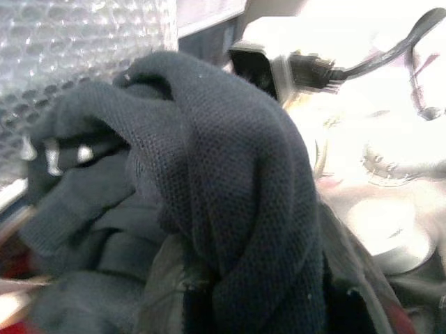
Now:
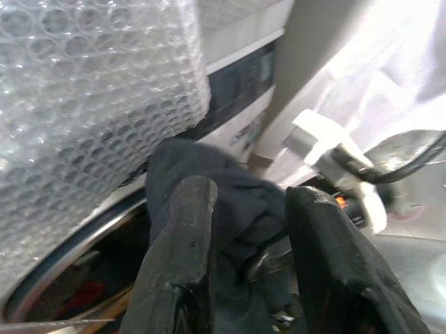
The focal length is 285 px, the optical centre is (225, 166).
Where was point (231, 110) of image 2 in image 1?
hidden
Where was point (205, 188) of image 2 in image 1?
on the gripper
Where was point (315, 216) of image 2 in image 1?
on the gripper
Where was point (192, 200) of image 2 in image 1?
on the gripper
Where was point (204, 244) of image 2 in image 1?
on the gripper
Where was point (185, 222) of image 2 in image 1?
on the gripper
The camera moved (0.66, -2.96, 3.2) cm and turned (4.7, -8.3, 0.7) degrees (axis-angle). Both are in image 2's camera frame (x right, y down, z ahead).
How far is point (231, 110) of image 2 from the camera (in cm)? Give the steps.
In image 1: hidden, so can't triangulate
Depth ~ 39.6 cm
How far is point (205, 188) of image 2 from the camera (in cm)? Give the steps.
In image 1: it moves with the camera, so can't triangulate
Depth ~ 8.3 cm
